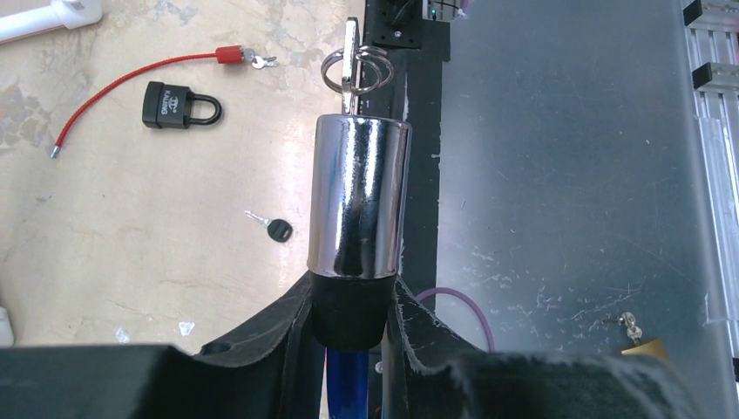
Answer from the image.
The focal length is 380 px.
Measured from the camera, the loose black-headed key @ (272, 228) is 46 cm away.
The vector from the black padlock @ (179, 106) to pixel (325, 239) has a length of 45 cm.
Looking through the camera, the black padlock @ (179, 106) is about 46 cm away.
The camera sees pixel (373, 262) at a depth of 9 cm.
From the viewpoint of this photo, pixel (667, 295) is 49 cm away.
